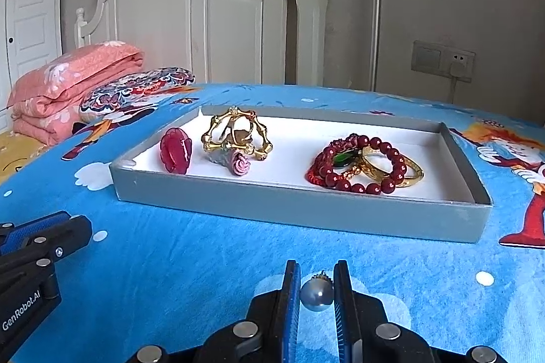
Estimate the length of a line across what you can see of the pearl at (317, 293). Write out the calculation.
Real span ~ 1.3 cm
Opposite edges: (307, 281), (328, 306)
Span in pixels = sqrt((328 - 307)**2 + (306 - 281)**2) = 33 px
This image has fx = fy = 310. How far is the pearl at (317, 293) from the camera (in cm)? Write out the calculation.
Distance = focal length * real span / span in pixels = 310 * 1.3 / 33 = 12.2 cm
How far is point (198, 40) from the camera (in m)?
0.981
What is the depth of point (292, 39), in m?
0.875
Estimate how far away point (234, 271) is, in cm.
17.6
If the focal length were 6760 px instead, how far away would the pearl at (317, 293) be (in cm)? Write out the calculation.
Distance = focal length * real span / span in pixels = 6760 * 1.3 / 33 = 266.3 cm
